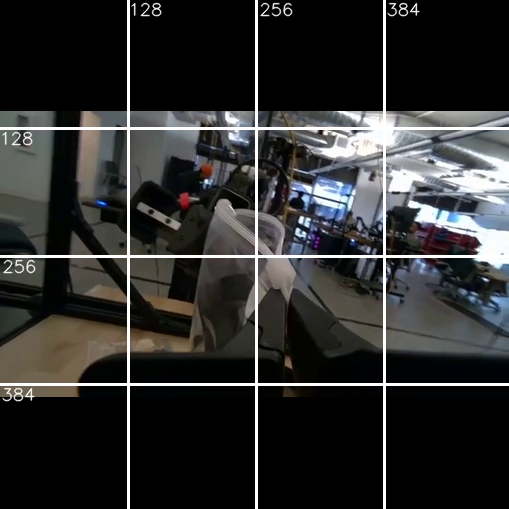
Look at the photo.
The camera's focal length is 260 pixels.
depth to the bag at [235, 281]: 0.14 m
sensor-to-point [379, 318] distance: 3.16 m
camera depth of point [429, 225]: 4.80 m
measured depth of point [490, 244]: 4.44 m
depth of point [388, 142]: 4.38 m
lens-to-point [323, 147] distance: 4.90 m
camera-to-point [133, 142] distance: 4.77 m
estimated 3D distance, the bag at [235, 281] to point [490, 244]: 5.93 m
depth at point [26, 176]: 3.91 m
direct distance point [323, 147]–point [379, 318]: 3.33 m
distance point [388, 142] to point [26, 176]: 5.85 m
